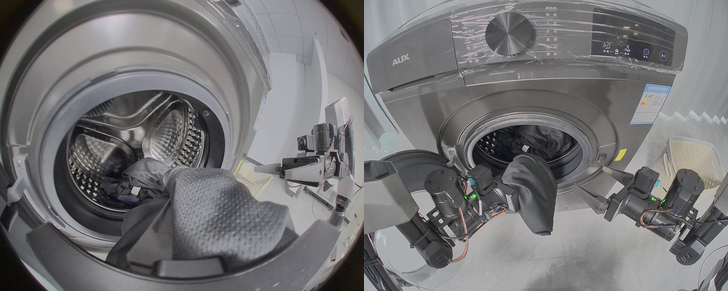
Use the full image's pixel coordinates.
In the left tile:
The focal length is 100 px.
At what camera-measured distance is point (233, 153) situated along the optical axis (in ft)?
0.770

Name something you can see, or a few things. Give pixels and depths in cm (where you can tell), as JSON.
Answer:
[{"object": "drum", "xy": [125, 140], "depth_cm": 33.7}, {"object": "garment", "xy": [223, 213]}]

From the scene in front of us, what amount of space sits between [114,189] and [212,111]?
1.120 ft

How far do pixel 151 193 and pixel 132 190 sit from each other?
0.180 feet

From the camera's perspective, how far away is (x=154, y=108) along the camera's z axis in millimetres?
362

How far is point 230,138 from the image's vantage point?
18.5 cm

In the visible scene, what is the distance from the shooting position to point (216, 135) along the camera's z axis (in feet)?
0.596

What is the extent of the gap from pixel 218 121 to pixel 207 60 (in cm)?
8.5

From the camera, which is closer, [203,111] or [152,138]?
[203,111]

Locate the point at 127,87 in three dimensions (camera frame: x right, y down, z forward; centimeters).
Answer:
(-4.0, -4.3, 6.1)

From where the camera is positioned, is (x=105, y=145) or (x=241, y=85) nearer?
(x=241, y=85)

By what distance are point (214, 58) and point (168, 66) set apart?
0.067 metres

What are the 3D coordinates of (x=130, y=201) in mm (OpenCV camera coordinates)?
(-147, 161, 242)

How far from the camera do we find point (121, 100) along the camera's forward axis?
0.940 feet

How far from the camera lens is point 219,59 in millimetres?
97

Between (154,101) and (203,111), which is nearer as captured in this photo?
(203,111)

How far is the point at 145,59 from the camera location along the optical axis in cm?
6.2

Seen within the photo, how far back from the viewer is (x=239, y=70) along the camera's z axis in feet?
0.388
